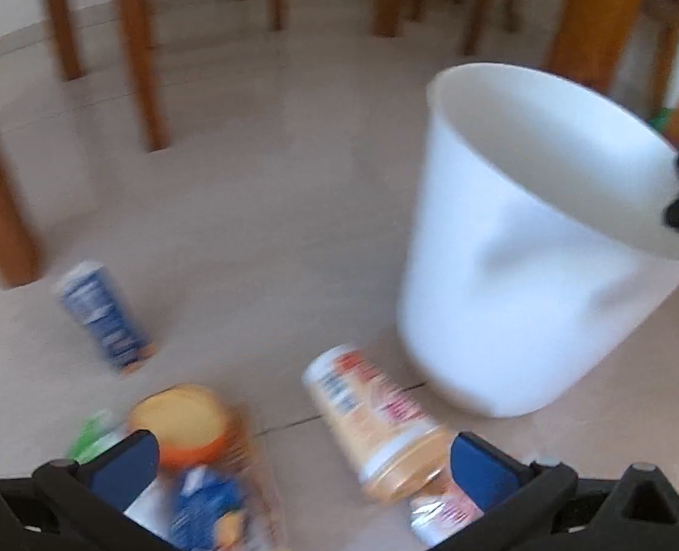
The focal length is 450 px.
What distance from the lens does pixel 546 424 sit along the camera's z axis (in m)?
0.404

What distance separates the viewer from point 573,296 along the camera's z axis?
23.5cm

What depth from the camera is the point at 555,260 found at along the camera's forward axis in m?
0.226

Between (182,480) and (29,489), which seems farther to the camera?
(182,480)

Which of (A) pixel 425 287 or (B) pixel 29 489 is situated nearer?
(B) pixel 29 489

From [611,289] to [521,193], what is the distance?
7.4 cm

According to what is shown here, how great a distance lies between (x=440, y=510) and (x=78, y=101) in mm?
948

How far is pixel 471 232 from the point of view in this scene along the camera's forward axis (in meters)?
0.263

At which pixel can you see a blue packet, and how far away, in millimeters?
(207, 507), 283 millimeters

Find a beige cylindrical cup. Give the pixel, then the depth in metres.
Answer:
(371,423), 0.316 metres

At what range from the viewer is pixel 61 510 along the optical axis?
0.213 feet

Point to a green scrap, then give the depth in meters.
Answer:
(88, 436), 0.286 meters

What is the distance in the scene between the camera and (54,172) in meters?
0.604

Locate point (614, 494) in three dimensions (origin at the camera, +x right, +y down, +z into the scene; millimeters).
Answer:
(57, 42, 71)

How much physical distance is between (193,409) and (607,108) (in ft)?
1.373

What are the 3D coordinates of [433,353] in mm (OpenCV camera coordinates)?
(80, 65, 372)

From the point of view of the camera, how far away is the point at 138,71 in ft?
1.744

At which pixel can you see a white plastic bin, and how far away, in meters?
[540,260], 0.233 meters

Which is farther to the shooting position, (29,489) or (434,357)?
(434,357)

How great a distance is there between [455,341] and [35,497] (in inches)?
11.98

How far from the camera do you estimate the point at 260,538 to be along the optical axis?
0.306m

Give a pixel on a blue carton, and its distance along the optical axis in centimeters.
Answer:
(103,316), 35.4 centimeters

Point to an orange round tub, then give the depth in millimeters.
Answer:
(185,423), 316 millimeters
